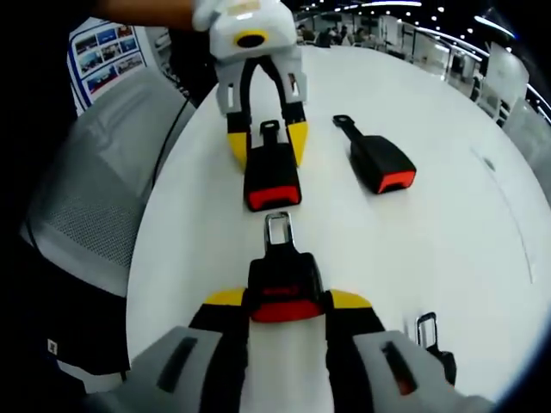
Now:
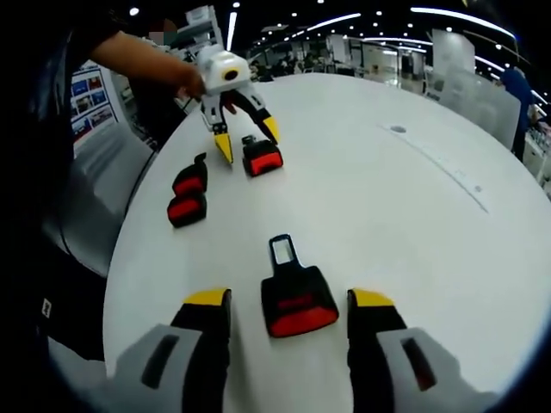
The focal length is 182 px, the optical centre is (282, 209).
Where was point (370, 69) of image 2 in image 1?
[420, 58]
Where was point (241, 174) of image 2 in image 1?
[348, 177]
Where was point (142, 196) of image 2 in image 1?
[173, 170]
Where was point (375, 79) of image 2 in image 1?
[425, 70]
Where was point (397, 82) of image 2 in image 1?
[444, 78]
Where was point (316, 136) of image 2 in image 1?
[423, 143]
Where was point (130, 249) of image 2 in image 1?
[157, 266]
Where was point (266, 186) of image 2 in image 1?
[391, 213]
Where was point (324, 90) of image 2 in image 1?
[398, 75]
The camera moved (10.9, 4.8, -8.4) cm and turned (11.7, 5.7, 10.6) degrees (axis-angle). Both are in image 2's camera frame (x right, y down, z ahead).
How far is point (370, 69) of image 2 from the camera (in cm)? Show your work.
Match in image 1: (420, 58)
Lens distortion: too large to triangulate
Depth ≈ 374.2 cm
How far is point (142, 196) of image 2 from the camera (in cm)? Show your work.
Match in image 1: (173, 170)
Lens distortion: too large to triangulate
Depth ≈ 30.0 cm
